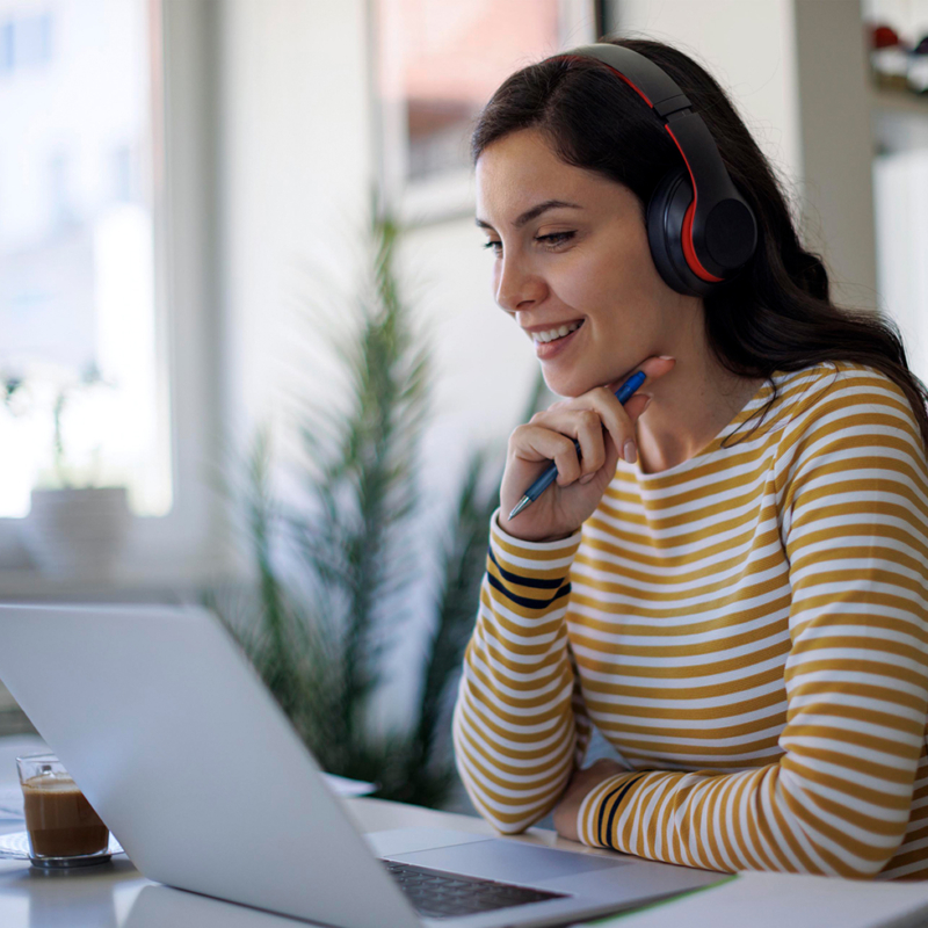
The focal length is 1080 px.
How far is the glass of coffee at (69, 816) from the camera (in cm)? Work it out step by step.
Edges: (52, 754), (52, 866)
Actual size ≈ 8.3 cm
Size in pixels = 866 − 754 = 112 px
Depth = focal length × actual size / size in pixels = 1080 × 8.3 / 112 = 80.0 cm
